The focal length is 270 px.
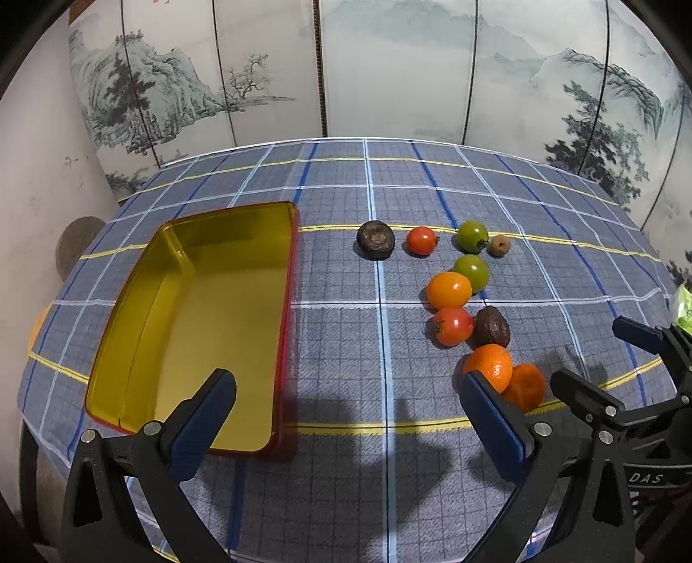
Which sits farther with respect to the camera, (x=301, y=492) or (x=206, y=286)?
(x=206, y=286)

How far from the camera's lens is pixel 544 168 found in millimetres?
483

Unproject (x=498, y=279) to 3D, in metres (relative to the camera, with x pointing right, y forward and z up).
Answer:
(0.163, 0.251, 0.015)

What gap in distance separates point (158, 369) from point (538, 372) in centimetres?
32.2

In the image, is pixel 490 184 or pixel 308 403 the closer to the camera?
pixel 308 403

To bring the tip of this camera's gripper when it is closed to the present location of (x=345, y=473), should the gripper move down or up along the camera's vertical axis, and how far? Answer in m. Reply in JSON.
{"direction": "down", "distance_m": 0.086}

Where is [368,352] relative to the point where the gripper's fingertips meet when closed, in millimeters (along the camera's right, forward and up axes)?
(18, 77, -13)

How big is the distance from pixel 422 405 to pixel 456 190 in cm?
33.2

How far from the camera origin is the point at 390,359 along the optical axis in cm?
20.3

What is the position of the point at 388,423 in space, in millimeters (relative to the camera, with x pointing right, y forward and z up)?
(30, 170, -92)

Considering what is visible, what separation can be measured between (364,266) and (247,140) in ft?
3.431

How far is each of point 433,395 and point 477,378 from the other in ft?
0.342

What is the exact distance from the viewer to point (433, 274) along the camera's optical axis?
258 millimetres

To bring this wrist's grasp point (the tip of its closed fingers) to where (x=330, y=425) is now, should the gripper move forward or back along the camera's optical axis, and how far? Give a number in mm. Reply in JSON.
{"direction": "forward", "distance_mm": 41}

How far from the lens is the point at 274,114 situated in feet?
2.698

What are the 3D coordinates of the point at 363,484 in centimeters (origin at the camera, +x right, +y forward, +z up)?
(1.1, 14.3, -12.7)

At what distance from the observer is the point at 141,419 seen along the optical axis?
0.533ft

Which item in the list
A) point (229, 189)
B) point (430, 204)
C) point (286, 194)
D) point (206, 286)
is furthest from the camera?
point (229, 189)

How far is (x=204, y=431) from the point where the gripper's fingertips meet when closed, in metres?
0.077

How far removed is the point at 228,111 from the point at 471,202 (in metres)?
1.102

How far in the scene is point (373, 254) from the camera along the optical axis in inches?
10.42

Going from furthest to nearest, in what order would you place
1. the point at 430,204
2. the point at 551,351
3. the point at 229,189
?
the point at 229,189 → the point at 430,204 → the point at 551,351

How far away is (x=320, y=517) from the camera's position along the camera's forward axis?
12.8 centimetres

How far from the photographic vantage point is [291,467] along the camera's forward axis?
0.151 m

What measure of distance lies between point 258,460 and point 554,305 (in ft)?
1.038

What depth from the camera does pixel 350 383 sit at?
19.2 centimetres
